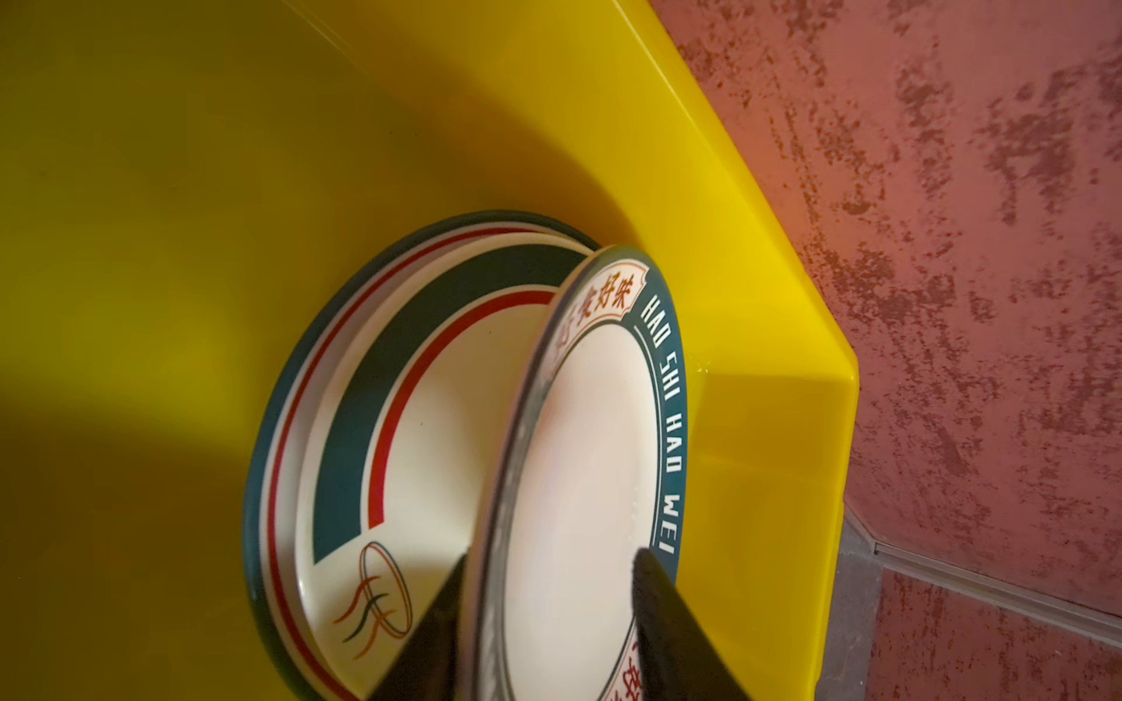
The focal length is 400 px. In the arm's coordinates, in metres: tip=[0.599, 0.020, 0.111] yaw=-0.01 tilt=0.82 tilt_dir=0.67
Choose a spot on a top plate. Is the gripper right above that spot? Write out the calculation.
Top plate: pixel (588, 454)
Going straight down, the gripper lands at: (513, 549)
Error right in the image: about 0.038 m
Error up in the image: about 0.016 m
Image right, in the arm's axes = (cos(yaw), sin(yaw)) = (cos(-0.01), sin(-0.01)) = (1.000, -0.010)
Image up, in the arm's axes = (-sin(yaw), cos(yaw)) = (0.010, 1.000)
Move = error right * image right + error up * image up = 0.038 * (1.000, -0.010) + 0.016 * (0.010, 1.000) = (0.038, 0.016) m
Goal = tip + move = (0.599, 0.020) + (0.038, 0.016) = (0.637, 0.036) m
Distance to move = sqrt(0.038^2 + 0.016^2) = 0.041 m
Lined up (within 0.02 m)? 0.041 >= 0.02, so no
